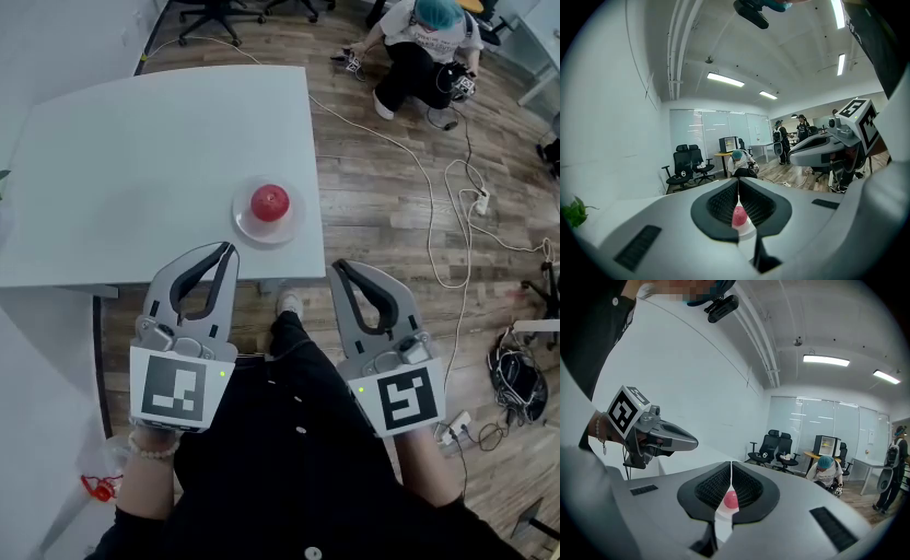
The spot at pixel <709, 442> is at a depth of 1.13m.
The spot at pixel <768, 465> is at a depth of 2.30m.
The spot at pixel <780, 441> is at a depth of 1.93m.
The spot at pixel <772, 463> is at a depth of 2.26m.
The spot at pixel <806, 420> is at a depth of 2.04m.
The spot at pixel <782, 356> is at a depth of 2.02m.
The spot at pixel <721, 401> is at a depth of 1.24m.
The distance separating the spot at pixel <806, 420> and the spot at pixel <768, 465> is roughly 1.82m.
